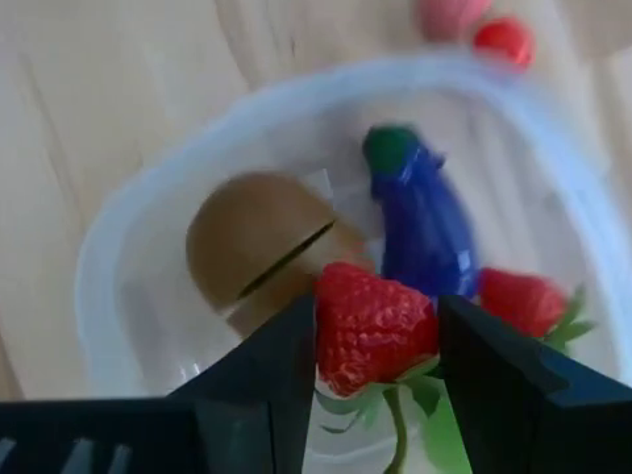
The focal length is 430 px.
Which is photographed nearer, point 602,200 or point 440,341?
point 440,341

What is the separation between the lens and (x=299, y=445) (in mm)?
81

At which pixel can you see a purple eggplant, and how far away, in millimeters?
[419,224], 139 millimeters

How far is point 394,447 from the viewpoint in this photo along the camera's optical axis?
0.581 feet

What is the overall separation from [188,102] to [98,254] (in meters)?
0.071

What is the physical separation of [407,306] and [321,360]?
0.023m

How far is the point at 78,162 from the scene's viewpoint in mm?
176

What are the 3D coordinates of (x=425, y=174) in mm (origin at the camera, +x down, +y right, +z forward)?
(-21, 37, 143)

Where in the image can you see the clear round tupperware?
(109, 250)

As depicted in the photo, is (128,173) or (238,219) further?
(128,173)

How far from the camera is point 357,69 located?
17.8 cm

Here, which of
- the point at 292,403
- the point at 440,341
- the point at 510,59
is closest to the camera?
the point at 292,403

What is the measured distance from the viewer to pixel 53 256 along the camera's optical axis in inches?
6.90

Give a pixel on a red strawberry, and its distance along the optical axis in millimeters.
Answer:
(370,327), 96 millimeters

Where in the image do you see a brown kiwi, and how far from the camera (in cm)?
(257, 244), 11.9 cm

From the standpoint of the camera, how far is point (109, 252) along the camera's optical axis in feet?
0.577

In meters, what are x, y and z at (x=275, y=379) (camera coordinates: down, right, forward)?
(0.022, -0.006, 0.065)

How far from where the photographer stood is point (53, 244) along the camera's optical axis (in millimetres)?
175

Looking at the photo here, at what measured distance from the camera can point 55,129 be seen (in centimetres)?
17.6

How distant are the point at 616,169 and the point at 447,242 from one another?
0.341 feet

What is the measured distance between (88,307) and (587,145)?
219 mm
